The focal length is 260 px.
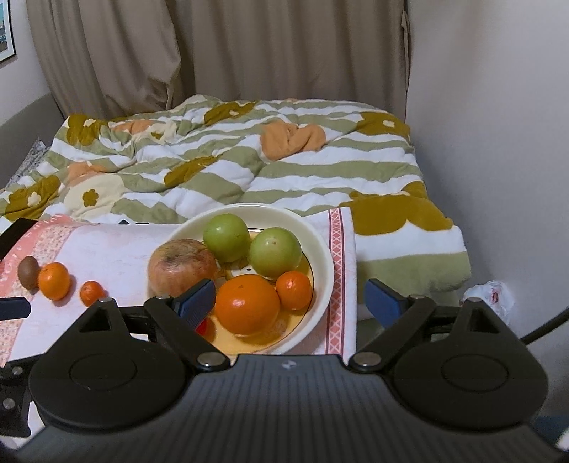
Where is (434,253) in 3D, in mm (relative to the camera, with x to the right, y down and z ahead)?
(245, 56, 394)

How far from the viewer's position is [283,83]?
1.229 m

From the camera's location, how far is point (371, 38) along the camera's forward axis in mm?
1007

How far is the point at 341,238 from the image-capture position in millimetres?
320

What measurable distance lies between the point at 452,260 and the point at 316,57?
1132mm

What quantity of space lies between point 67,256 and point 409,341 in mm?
477

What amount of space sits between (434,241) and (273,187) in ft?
1.437

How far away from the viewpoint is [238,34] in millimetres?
1049

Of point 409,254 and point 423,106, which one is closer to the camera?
point 409,254

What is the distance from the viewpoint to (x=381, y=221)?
1.496 ft

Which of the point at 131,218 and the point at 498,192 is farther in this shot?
the point at 131,218

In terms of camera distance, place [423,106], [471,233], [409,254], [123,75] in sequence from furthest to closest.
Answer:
1. [123,75]
2. [423,106]
3. [471,233]
4. [409,254]

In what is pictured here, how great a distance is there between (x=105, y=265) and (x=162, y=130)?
869 millimetres

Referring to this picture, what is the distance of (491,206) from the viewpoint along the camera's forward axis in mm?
535

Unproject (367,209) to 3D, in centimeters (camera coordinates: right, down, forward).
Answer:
(15.1, -1.9, 49.1)

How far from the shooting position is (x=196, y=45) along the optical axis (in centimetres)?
105.6

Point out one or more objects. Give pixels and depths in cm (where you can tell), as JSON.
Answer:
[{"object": "kiwi", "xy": [28, 271]}, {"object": "crumpled plastic bag", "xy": [493, 296], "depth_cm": 46.6}, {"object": "small mandarin", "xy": [91, 293], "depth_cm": 24.8}, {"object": "apple", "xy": [181, 265], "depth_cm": 22.2}, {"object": "white wall", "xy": [498, 142], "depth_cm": 47.6}, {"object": "cream bowl", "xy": [325, 271], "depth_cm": 25.1}]

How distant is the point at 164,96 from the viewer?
1.217 metres
